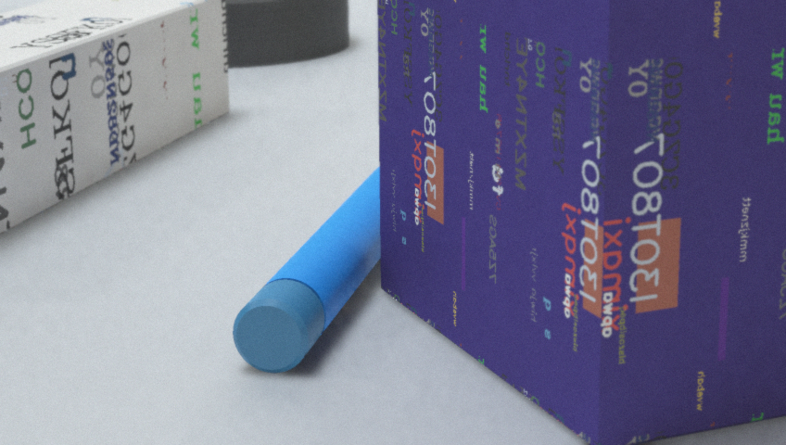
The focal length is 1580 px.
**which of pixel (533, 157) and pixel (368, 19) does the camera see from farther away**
Pixel (368, 19) is further away.

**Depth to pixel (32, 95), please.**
I'd estimate 384 millimetres.

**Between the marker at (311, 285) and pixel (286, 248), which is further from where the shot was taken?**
Pixel (286, 248) sits farther back.

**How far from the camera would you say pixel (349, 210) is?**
339 millimetres.

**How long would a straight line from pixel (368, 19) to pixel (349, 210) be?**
376 millimetres or so.

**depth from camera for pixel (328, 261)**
307 millimetres, roughly.

